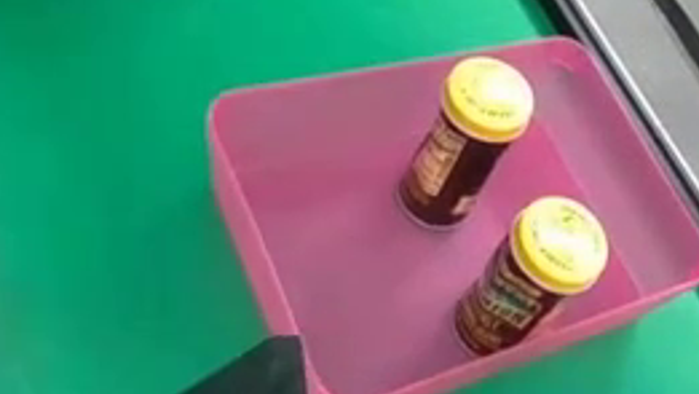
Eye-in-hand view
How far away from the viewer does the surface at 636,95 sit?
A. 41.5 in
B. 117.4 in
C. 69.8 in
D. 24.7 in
D
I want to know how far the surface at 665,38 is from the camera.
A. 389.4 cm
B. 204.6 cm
B
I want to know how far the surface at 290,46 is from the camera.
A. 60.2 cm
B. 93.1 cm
A
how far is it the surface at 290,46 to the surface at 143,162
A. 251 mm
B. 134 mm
B
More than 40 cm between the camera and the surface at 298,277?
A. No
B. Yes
B
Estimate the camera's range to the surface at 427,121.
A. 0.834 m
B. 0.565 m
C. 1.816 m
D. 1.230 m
B
